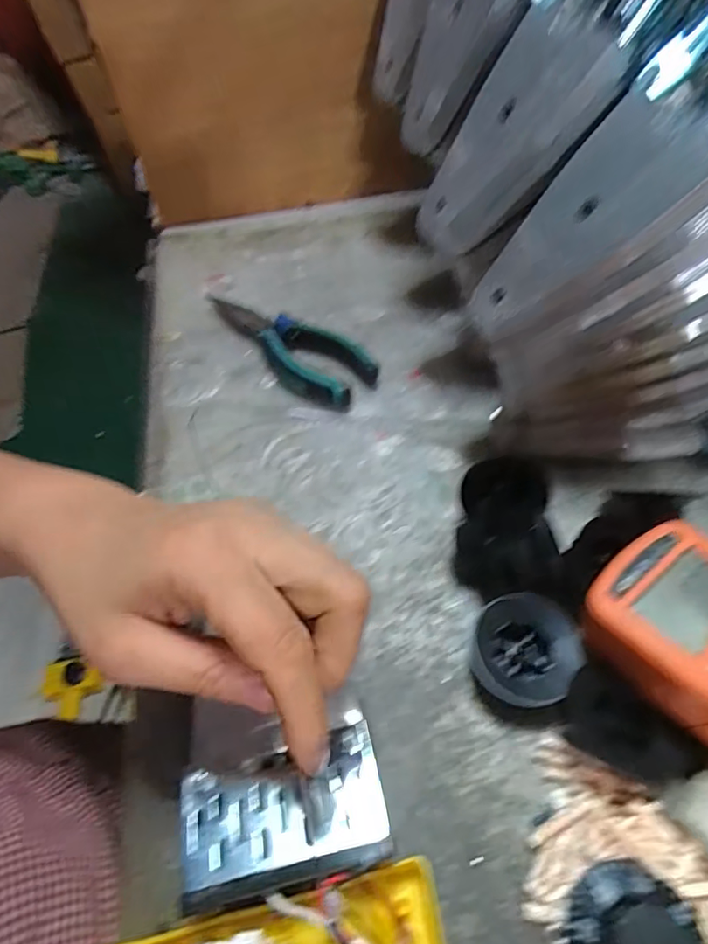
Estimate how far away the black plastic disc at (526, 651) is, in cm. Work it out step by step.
Edges: (526, 592), (526, 709)
Real size parallel to the image plane ≈ 5.5 cm
Apparent size = 709 − 592 = 117 px
Focal length ≈ 530 px
Depth = focal length × real size / apparent size = 530 × 5.5 / 117 = 24.9 cm
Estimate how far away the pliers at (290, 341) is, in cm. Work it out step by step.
Edges: (208, 300), (378, 366)
Real size parallel to the image plane ≈ 13.4 cm
Apparent size = √((378 − 208)² + (366 − 300)²) = 182 px
Depth = focal length × real size / apparent size = 530 × 13.4 / 182 = 39.0 cm
